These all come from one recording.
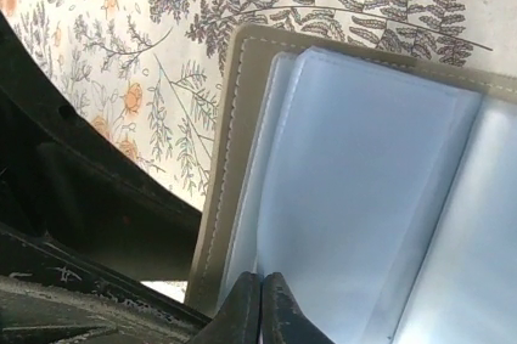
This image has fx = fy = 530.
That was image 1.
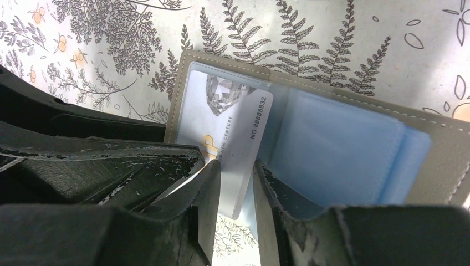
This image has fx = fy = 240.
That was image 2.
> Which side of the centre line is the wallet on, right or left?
Right
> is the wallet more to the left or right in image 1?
Right
